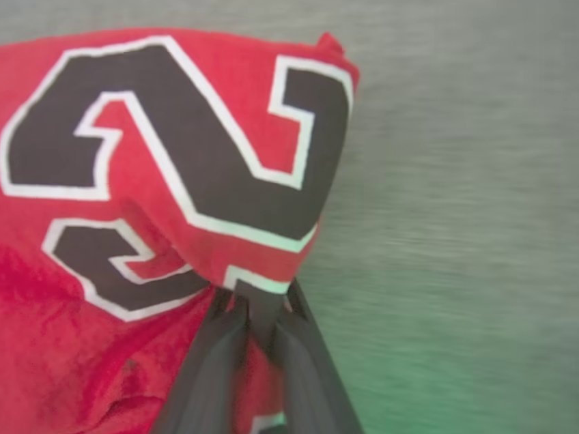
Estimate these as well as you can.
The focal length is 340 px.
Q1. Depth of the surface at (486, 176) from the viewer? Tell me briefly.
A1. The surface at (486, 176) is at a depth of 10.9 cm.

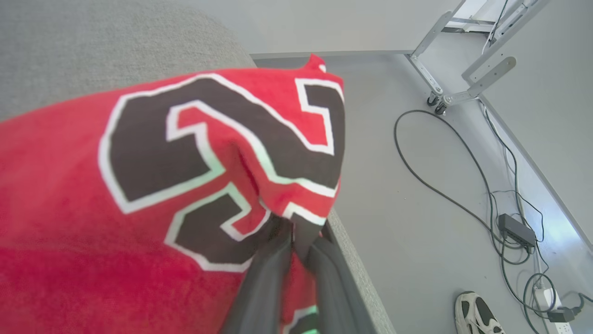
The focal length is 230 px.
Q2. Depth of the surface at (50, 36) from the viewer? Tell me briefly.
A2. The surface at (50, 36) is at a depth of 16.2 cm.

